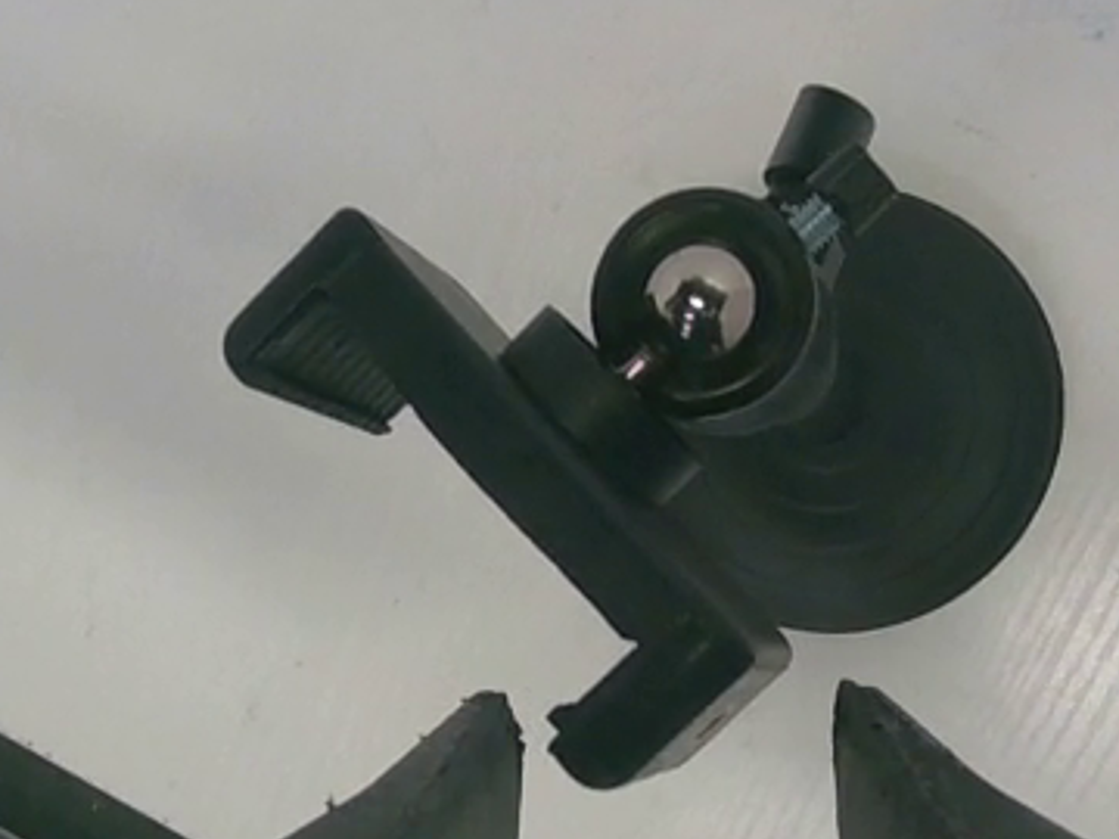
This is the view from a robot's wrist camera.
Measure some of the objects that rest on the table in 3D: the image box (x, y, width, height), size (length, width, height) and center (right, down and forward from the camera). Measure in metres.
- black phone holder: [224, 87, 839, 699], [0.103, 0.085, 0.189], [0.049, -0.001, 0.216] m

